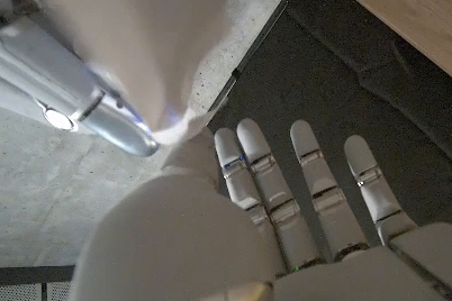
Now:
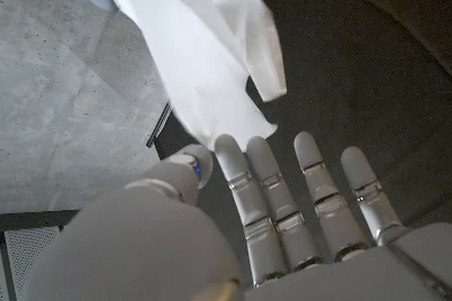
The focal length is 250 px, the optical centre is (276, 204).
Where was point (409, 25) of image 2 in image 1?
[405, 111]
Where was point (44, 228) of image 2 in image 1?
[25, 285]
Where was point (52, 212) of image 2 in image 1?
[36, 268]
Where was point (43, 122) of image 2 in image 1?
[46, 179]
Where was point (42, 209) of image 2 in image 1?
[28, 264]
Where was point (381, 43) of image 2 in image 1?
[379, 125]
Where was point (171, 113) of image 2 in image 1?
hidden
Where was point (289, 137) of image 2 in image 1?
hidden
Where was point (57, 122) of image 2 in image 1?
[61, 179]
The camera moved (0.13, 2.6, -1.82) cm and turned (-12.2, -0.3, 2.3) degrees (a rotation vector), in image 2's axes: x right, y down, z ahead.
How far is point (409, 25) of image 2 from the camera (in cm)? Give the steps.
Same point in image 1: (405, 111)
Lens distortion: small, but non-square pixels can throw off triangulation
Depth ≈ 45.3 cm
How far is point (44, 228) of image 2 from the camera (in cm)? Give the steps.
Same point in image 1: (25, 285)
Lens distortion: small, but non-square pixels can throw off triangulation
Depth ≈ 114.5 cm
